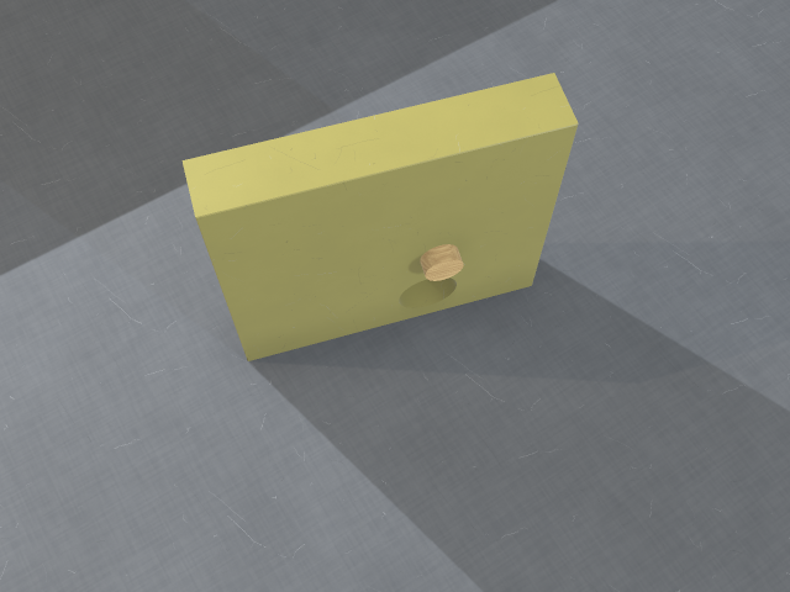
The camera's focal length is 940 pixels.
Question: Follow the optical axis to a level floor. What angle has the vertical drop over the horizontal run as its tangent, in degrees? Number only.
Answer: 63

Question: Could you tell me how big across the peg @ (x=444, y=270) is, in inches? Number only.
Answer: 1

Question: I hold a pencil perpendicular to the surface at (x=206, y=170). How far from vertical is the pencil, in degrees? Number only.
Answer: 0

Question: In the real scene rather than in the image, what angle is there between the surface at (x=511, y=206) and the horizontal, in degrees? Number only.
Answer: 90

